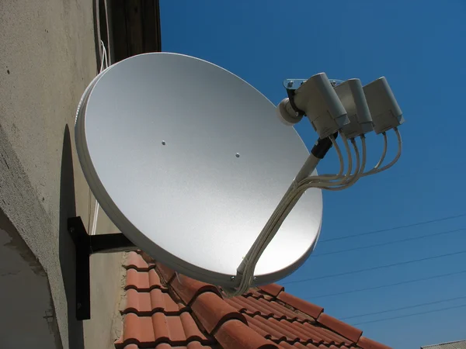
What's the biggest dimension of the satellite dish?
Answer:
0.97 m
Need depth of the cable bundle from the camera.
Answer:
2.28 m
Can I get the width of the cable bundle?
Answer:
0.04 m
0.4 m wide hole, the satellite dish pass or not
Answer:
no
